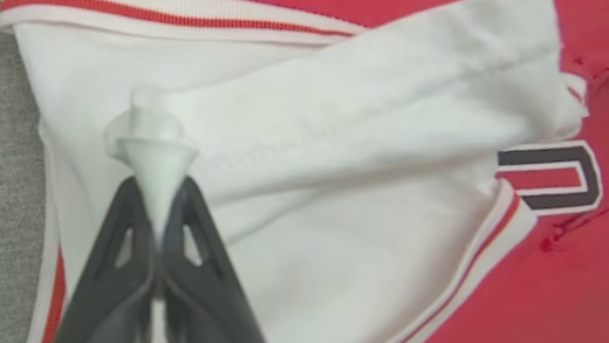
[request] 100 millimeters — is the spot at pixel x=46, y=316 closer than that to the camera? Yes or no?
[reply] No
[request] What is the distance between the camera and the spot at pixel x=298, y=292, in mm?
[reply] It's 167 millimeters away.
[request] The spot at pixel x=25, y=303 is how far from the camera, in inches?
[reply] Somewhere near 5.7 inches.
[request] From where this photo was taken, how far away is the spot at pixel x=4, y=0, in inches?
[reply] Depth: 5.6 inches.
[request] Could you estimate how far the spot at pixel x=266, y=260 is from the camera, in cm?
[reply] Depth: 16.6 centimeters.
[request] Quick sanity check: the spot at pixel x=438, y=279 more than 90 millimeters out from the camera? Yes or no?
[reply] Yes
